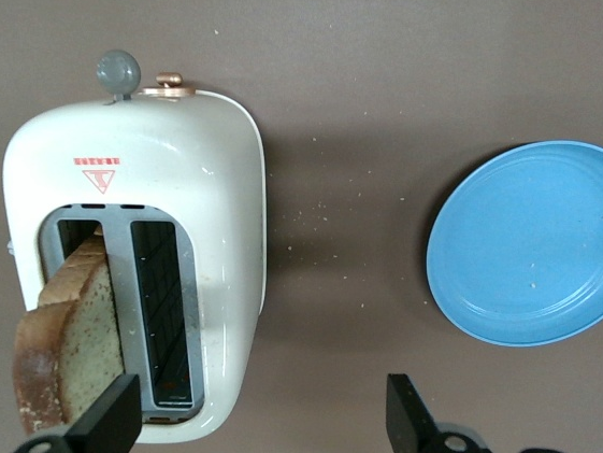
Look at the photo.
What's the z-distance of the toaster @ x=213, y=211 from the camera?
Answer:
Depth: 22.4 cm.
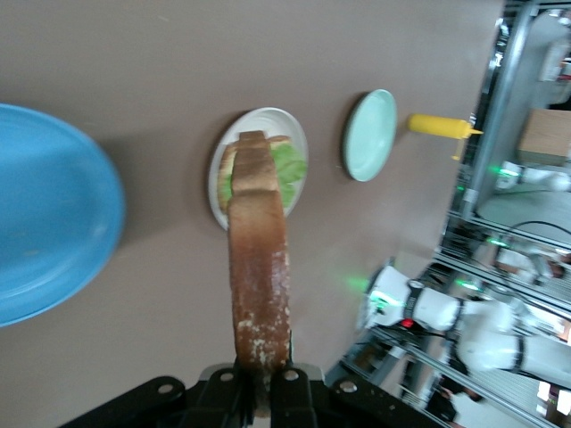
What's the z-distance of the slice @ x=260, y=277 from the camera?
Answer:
Depth: 11.1 cm.
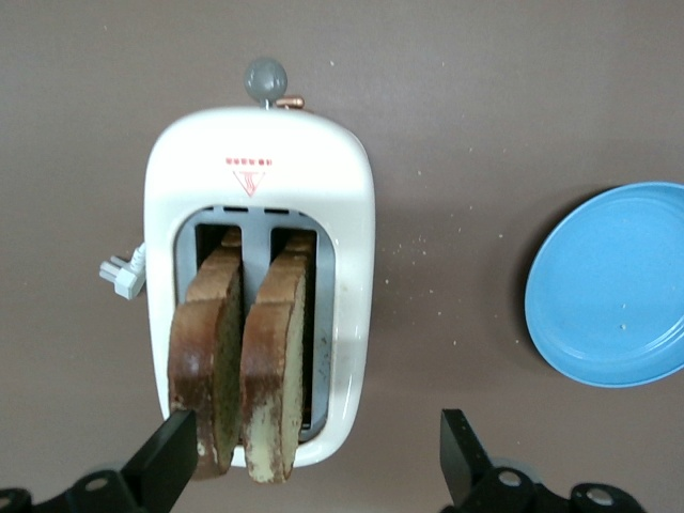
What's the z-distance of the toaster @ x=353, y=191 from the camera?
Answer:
Depth: 22.0 cm.
